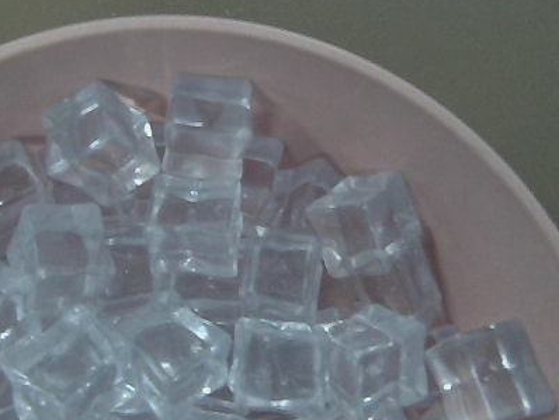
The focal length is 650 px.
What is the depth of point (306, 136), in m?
0.192
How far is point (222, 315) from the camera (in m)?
0.185
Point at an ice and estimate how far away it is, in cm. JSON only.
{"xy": [100, 151], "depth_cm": 17.4}
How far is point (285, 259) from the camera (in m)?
0.189
